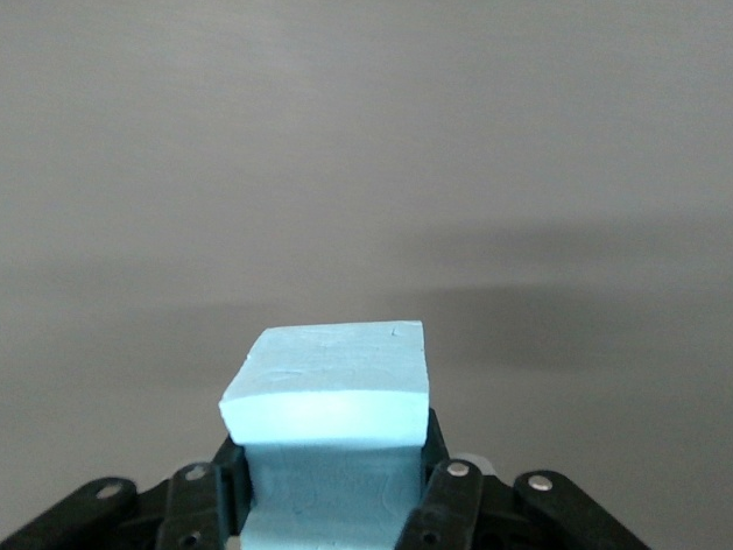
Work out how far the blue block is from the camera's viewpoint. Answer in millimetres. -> 122 mm
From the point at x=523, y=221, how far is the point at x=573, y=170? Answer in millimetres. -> 50 mm
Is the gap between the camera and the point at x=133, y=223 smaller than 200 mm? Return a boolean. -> false
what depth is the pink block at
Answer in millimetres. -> There isn't a pink block in this view.
